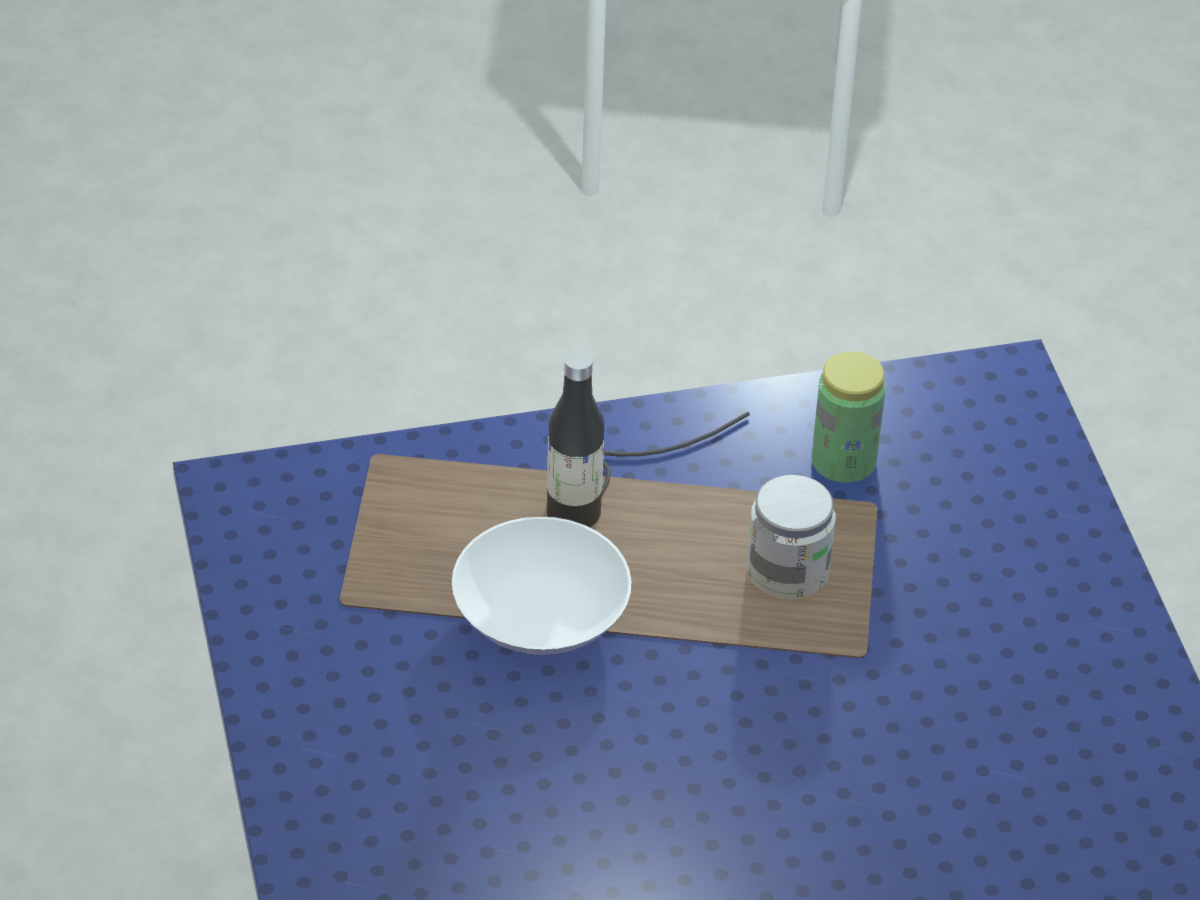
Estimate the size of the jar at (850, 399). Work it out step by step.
Real span ~ 15.1 cm
Edge pixels: (840, 481), (856, 352)
Span in the image = sqrt((856 - 840)**2 + (481 - 352)**2) = 130 px
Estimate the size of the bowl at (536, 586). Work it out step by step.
Real span ~ 18.8 cm
Edge pixels: (452, 586), (630, 586)
Span in the image = 630 - 452 = 178 px
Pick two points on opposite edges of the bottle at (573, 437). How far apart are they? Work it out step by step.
Real span ~ 5.9 cm
Edge pixels: (548, 437), (603, 439)
Span in the image = sqrt((603 - 548)**2 + (439 - 437)**2) = 55 px
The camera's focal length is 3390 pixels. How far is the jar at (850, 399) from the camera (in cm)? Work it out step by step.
Distance from the camera = focal length * real span / span in the image = 3390 * 15.1 / 130 = 393.8 cm
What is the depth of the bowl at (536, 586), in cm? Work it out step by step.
Distance from the camera = focal length * real span / span in the image = 3390 * 18.8 / 178 = 358.0 cm
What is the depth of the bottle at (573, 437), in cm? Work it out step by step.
Distance from the camera = focal length * real span / span in the image = 3390 * 5.9 / 55 = 363.7 cm
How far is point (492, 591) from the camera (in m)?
3.619
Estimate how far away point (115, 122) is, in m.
5.412
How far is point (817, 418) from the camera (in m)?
3.725
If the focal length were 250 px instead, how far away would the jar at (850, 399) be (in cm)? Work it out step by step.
Distance from the camera = focal length * real span / span in the image = 250 * 15.1 / 130 = 29.0 cm
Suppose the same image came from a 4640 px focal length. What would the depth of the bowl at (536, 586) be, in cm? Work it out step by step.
Distance from the camera = focal length * real span / span in the image = 4640 * 18.8 / 178 = 490.1 cm
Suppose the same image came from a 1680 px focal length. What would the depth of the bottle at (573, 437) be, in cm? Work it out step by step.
Distance from the camera = focal length * real span / span in the image = 1680 * 5.9 / 55 = 180.2 cm
